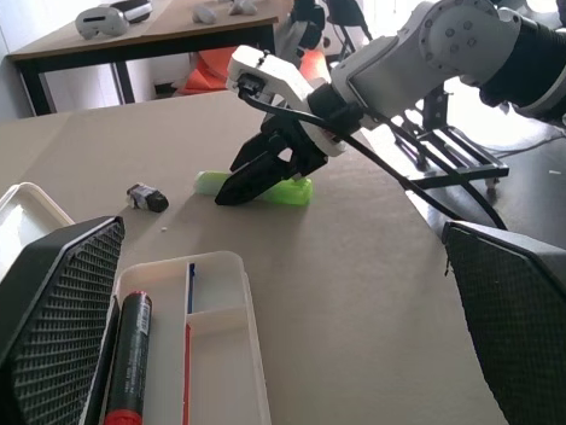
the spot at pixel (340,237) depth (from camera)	38.5 cm
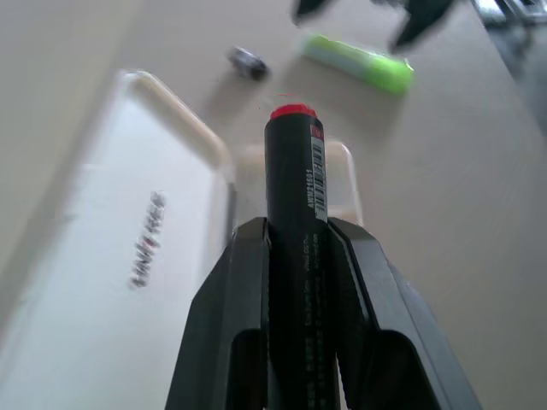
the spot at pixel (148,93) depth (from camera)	20.6 cm
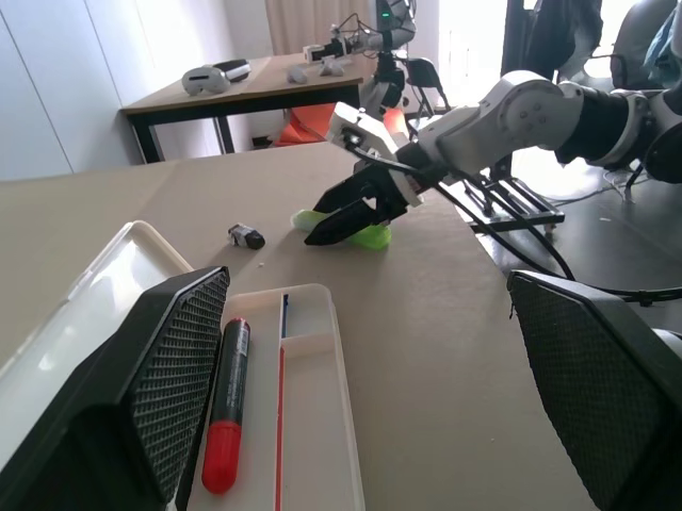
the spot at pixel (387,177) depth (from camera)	39.0 cm
